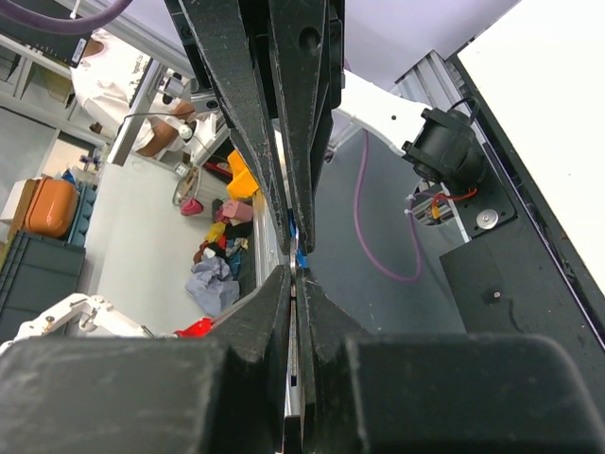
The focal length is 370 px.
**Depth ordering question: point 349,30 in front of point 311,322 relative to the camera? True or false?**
False

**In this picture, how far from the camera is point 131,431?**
The camera is 2.8 cm from point 131,431.

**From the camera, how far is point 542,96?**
I'd estimate 52.0 cm.

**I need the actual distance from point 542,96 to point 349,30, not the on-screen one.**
Just about 33.2 cm.

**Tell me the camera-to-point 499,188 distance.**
51.7 cm from the camera.

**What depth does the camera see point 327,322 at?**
Estimated at 8.7 cm.

